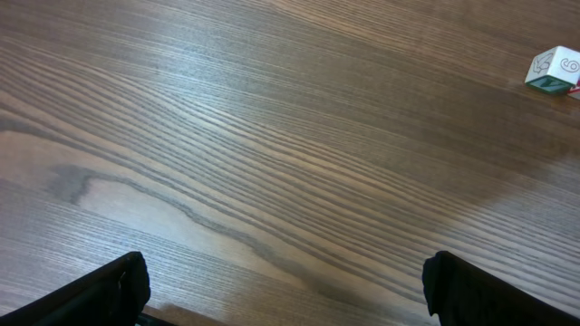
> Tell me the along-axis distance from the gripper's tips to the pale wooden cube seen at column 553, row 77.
about 21.7 centimetres
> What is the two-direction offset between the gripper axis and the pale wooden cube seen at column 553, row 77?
right by 25.1 centimetres / up by 2.4 centimetres
